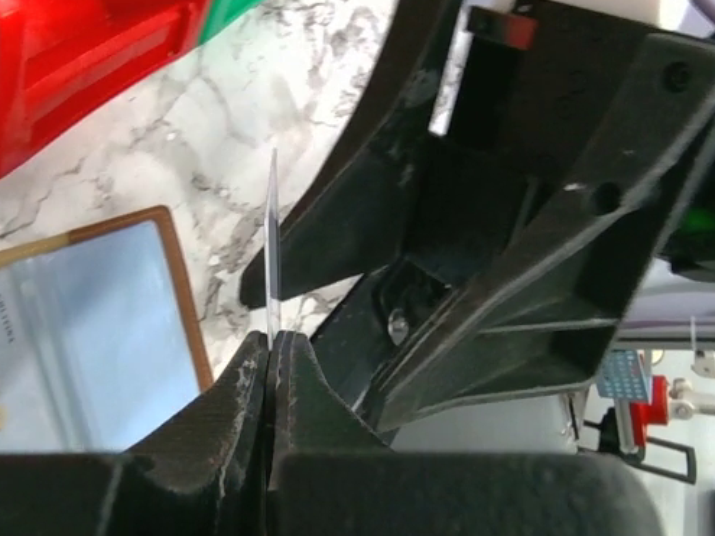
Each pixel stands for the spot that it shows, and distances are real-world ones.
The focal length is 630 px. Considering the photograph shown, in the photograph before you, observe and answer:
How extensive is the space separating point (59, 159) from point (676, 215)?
0.731 ft

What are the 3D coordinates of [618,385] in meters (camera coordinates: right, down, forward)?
(0.466, 0.210, 1.157)

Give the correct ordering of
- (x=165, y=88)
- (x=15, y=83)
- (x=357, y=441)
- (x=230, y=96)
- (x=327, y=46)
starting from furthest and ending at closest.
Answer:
(x=327, y=46), (x=230, y=96), (x=165, y=88), (x=15, y=83), (x=357, y=441)

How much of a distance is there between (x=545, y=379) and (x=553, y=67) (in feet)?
0.31

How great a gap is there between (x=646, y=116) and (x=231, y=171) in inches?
9.00

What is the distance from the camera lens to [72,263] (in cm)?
24.2

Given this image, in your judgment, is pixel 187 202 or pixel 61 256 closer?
pixel 61 256

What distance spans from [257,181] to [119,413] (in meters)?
0.16

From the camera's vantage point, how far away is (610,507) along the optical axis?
33mm

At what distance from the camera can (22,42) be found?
0.16 metres

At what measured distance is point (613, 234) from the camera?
182 millimetres

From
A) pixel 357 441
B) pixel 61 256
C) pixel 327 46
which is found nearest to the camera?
pixel 357 441

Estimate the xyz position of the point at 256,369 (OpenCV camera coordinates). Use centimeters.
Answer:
(-1.9, 1.8, 11.3)

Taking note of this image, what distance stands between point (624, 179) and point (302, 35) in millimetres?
299

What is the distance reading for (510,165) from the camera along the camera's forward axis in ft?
0.68

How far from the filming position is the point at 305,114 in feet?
1.34

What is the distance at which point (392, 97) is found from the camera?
7.91 inches

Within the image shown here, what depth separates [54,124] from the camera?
204 millimetres

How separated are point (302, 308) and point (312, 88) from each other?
14.8 centimetres

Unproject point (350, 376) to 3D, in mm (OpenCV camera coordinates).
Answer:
(-6, 75, 438)

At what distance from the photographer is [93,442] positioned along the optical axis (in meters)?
0.24

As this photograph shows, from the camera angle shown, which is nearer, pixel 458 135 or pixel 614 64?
pixel 614 64

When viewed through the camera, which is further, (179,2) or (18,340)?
(179,2)
